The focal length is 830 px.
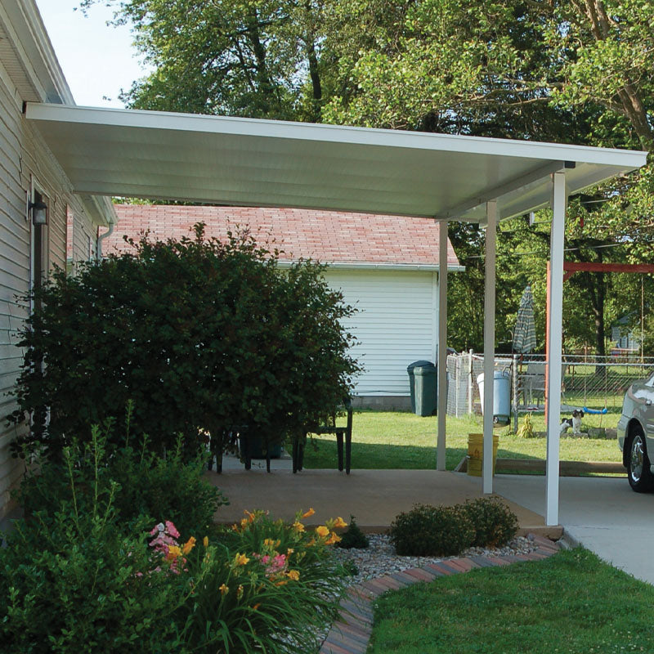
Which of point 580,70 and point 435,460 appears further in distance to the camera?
point 580,70

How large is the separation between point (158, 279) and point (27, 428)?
1850mm

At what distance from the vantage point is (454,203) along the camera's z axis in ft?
31.0

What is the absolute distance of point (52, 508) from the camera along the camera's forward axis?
4.20m

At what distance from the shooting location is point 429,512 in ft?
20.1

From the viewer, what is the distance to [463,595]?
16.0 feet

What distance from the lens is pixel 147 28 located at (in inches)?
1045

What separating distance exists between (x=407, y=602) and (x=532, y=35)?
17893 mm

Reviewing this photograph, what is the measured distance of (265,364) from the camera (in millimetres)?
6574

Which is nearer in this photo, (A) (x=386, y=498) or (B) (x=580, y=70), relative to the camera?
(A) (x=386, y=498)

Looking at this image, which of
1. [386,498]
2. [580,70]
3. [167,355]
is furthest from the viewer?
[580,70]

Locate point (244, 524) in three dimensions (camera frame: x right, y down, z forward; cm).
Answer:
(-42, 101, 427)

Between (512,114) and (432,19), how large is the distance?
17.4 feet

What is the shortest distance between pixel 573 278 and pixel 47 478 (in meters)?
27.9

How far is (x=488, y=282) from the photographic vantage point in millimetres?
8820

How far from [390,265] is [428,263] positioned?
2.90ft

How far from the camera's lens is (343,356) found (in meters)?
7.18

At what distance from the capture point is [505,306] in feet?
110

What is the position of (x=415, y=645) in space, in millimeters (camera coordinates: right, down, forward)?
(429, 1538, 4012)

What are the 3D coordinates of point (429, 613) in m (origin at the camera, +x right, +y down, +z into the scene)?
(0.56, 1.56, 4.53)

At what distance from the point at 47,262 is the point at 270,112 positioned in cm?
1794

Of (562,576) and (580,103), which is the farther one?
(580,103)

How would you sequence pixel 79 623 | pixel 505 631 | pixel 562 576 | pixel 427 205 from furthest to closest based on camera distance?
pixel 427 205
pixel 562 576
pixel 505 631
pixel 79 623
